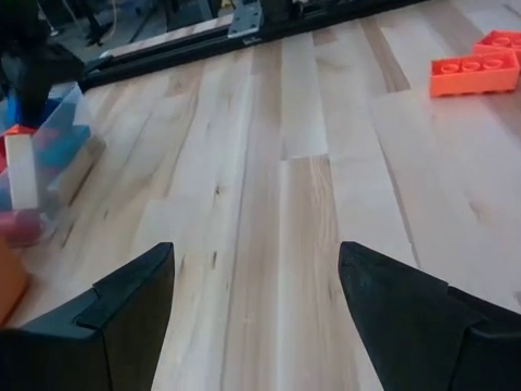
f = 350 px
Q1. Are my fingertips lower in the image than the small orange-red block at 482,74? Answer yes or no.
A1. Yes

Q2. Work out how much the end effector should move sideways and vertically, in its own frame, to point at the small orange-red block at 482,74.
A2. Right 211 mm; up 54 mm

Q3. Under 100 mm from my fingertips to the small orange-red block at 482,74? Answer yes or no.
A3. No

